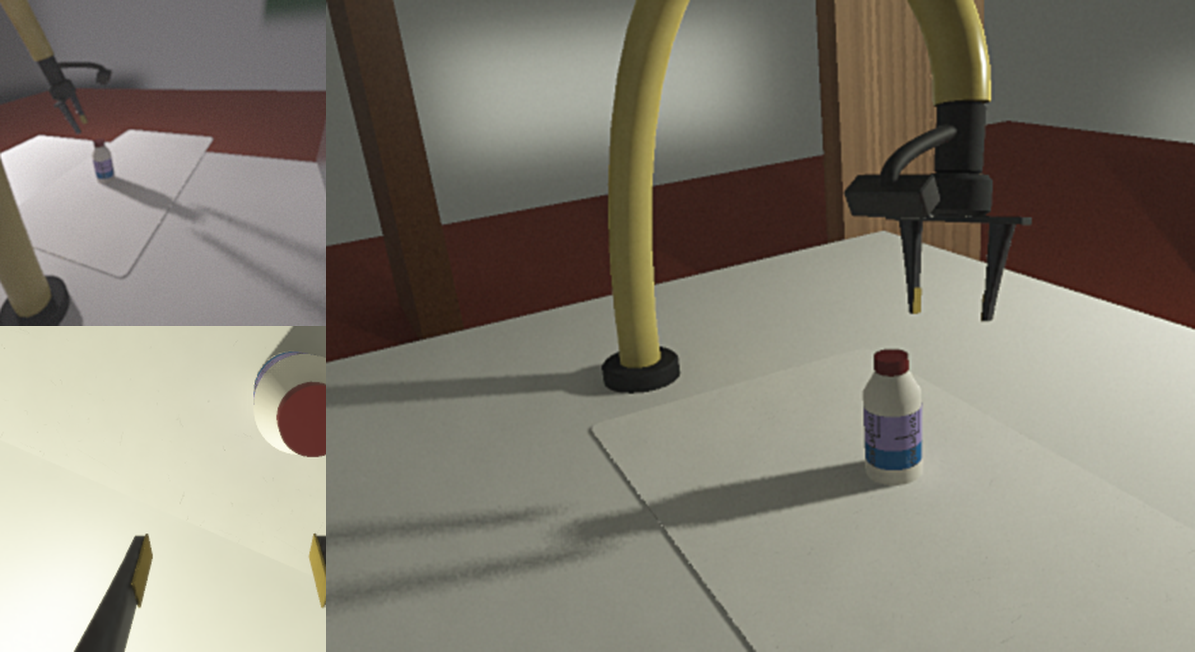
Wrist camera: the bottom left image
[request] Distance of the surface at (x=196, y=438) from the lens?
[reply] 0.258 m
[request] How far is the bottle at (x=307, y=408) from me, looking through this camera?
[reply] 0.123 m
[request] In this image, which is closer: the surface at (x=296, y=405) or the surface at (x=69, y=354)?
[reply] the surface at (x=296, y=405)
